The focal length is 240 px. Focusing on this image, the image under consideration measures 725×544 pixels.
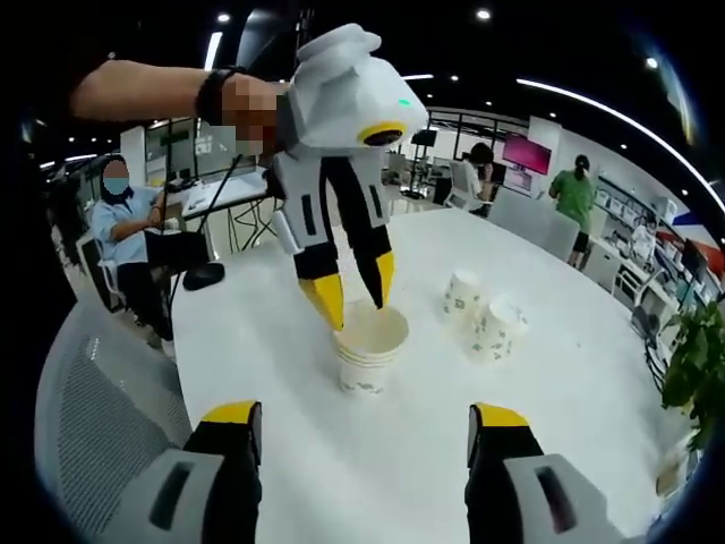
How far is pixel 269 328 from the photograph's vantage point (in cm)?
33.8

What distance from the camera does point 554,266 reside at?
2.224 feet

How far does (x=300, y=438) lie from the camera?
21.0 centimetres

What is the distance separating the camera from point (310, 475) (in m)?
0.177

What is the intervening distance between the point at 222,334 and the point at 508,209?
1.148m

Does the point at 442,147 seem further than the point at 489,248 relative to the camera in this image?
Yes

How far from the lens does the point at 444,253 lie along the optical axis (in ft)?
2.018

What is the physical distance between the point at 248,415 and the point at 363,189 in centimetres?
16.4

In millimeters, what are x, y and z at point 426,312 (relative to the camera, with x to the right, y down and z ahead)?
(108, 38, 403)

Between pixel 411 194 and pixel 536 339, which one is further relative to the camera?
pixel 411 194

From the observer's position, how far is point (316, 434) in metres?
0.217

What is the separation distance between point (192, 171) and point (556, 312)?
6.014 m

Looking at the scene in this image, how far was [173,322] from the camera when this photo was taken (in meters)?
0.312

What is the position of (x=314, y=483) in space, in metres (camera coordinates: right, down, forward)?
(-0.048, 0.187, 0.171)

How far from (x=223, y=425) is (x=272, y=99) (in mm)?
193

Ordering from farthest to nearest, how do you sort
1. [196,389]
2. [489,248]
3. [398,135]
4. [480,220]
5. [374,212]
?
1. [480,220]
2. [489,248]
3. [196,389]
4. [374,212]
5. [398,135]

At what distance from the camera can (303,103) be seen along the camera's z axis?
0.315 feet

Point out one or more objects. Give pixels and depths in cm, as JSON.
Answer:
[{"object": "loose cups", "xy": [485, 314], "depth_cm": 29.5}]
